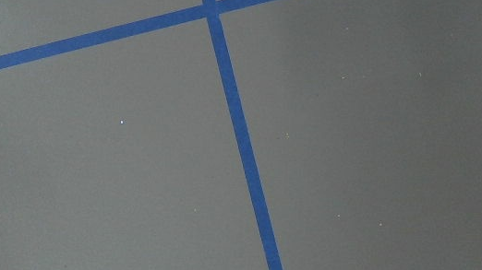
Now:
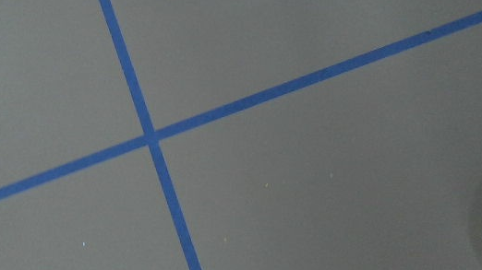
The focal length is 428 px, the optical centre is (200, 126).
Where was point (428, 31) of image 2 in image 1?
out of view
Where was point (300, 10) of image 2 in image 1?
out of view
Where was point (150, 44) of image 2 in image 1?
out of view
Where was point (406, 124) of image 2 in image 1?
out of view
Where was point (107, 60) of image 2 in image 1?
out of view
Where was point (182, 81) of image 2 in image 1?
out of view
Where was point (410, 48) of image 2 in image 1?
out of view
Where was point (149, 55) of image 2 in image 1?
out of view
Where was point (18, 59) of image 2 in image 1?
out of view
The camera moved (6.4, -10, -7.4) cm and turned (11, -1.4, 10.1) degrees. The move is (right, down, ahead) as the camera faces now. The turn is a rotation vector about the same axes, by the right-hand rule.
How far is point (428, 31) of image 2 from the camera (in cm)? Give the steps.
Match in image 1: out of view, so can't triangulate
Depth by eye ≈ 42.6 cm
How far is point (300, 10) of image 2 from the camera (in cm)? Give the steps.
Match in image 1: out of view, so can't triangulate
Depth by eye ≈ 43.8 cm
